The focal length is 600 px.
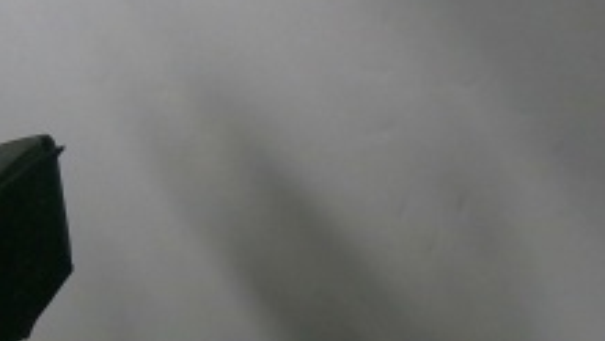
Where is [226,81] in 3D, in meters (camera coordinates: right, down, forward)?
(-0.017, -0.020, 0.131)

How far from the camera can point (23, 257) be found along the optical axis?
0.259 ft

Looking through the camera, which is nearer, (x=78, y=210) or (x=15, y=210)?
(x=15, y=210)

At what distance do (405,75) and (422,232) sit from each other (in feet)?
0.113

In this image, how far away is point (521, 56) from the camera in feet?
0.411

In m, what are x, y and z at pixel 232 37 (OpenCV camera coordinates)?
(-0.015, -0.029, 0.129)

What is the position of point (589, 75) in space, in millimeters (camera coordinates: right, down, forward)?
(61, -20, 125)

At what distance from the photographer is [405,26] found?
126 mm

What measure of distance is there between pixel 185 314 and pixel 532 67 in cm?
9.4

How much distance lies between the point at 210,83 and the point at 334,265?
49mm

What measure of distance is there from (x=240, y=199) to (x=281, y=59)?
3.2 cm

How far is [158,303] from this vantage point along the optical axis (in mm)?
139

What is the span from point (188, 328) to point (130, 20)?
0.071 meters

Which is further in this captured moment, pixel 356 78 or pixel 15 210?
pixel 356 78

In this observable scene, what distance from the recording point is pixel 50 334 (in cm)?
14.1

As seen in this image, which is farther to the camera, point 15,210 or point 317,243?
point 317,243

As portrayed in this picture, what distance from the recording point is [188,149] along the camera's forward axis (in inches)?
5.25

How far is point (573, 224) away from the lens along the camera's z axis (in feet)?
0.424

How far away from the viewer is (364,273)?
0.135 metres

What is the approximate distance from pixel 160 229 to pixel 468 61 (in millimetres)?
77

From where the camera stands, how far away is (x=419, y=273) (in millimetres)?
134
